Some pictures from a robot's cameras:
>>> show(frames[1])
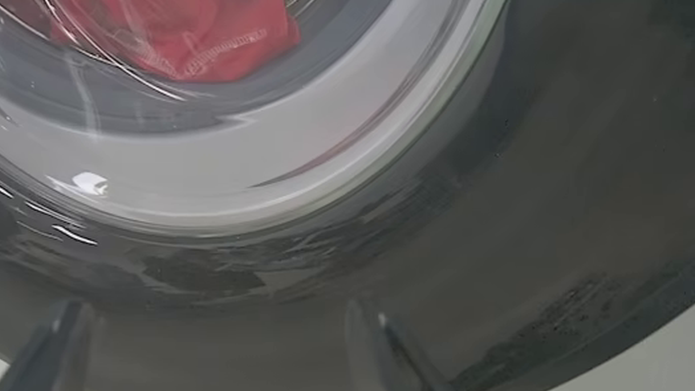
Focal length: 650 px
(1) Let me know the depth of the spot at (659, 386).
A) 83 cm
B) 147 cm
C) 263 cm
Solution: A
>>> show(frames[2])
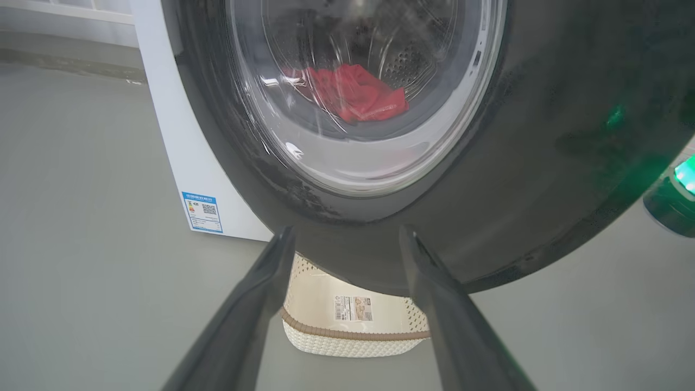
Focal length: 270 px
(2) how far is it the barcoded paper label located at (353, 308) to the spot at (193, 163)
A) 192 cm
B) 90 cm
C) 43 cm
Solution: C
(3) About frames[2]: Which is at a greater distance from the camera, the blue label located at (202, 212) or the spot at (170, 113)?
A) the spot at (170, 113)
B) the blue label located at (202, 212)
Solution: B
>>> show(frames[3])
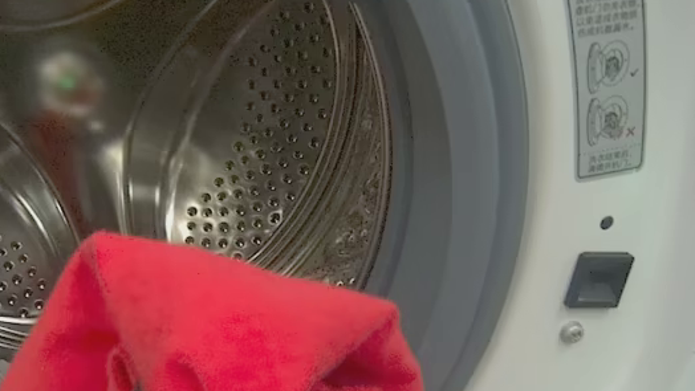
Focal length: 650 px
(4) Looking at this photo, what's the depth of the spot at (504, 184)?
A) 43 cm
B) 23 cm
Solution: B
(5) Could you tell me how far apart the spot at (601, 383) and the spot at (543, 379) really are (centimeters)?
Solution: 3 cm
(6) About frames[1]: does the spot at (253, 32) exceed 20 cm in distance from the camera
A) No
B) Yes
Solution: B
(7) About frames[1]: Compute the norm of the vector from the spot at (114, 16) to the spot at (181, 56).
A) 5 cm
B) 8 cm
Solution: A
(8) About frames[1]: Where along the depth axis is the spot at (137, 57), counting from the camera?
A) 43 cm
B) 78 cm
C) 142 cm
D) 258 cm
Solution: A
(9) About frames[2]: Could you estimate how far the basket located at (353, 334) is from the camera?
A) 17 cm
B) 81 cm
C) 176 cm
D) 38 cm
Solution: D
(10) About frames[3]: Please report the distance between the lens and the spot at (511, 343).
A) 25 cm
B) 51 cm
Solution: A
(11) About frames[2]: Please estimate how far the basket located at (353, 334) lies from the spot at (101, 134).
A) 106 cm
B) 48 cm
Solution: A
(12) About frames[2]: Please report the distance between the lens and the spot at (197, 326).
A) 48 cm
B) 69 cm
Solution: A
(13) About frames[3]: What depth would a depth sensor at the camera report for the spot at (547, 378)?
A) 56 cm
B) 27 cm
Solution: B
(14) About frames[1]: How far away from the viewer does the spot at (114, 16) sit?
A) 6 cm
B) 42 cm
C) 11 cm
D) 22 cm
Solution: B
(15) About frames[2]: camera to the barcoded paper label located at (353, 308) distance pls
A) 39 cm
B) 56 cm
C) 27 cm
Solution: B
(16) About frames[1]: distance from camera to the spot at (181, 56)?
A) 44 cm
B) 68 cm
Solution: A
